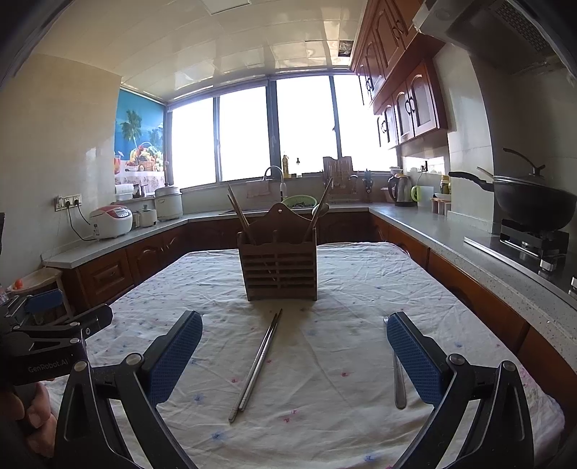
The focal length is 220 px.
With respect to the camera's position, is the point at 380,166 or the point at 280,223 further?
the point at 380,166

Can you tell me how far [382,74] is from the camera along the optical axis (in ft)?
3.618

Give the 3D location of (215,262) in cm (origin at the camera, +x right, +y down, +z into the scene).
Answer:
(-25.4, 4.7, 70.1)

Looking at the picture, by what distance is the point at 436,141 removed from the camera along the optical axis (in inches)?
43.61

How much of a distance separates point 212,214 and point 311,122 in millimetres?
1399

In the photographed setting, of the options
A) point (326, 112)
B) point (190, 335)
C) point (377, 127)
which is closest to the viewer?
point (190, 335)

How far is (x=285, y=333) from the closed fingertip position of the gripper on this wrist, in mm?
222

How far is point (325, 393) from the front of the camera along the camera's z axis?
209 millimetres

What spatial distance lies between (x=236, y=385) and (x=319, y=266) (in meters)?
0.421

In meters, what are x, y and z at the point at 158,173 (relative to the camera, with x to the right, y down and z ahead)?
(-1.579, -0.874, 2.156)

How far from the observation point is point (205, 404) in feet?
0.628

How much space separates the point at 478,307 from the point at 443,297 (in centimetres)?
11.0

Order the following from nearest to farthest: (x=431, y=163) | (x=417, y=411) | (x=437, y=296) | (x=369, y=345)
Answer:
(x=417, y=411)
(x=369, y=345)
(x=437, y=296)
(x=431, y=163)

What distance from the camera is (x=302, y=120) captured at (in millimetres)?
2099

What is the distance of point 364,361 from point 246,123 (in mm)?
2540

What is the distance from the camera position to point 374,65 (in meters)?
1.166

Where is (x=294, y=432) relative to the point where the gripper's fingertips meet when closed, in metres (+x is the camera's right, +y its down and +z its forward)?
(0.001, 0.142, 0.031)

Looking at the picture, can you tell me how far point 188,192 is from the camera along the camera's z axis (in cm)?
225.8

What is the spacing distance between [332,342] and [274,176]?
1.982 meters

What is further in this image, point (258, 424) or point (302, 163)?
point (302, 163)

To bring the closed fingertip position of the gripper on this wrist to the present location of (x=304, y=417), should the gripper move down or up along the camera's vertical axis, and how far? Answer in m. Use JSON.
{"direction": "down", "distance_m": 0.136}

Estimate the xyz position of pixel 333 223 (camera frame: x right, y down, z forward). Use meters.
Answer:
(0.292, -0.177, 1.576)

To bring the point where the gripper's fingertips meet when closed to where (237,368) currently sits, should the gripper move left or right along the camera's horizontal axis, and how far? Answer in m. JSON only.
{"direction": "left", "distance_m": 0.074}

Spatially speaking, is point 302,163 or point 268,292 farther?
point 302,163

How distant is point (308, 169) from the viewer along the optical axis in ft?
7.229

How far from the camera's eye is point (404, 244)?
863 millimetres

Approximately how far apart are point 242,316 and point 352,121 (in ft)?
7.618
